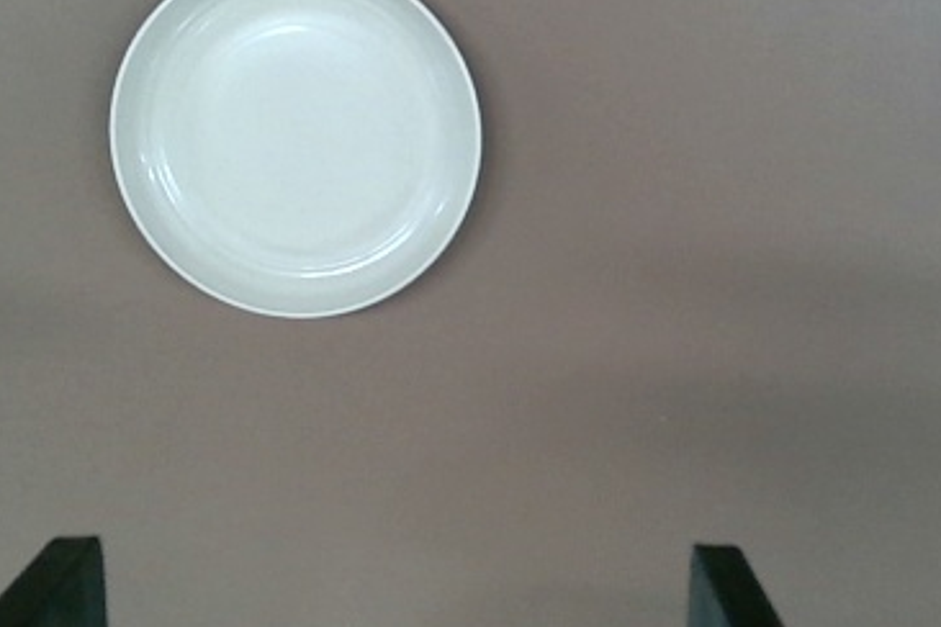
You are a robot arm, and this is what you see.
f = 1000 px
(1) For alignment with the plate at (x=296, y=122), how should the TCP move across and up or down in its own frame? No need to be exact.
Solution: left by 0.08 m / up by 0.06 m
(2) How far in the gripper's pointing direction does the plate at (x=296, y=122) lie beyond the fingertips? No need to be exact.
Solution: roughly 0.40 m
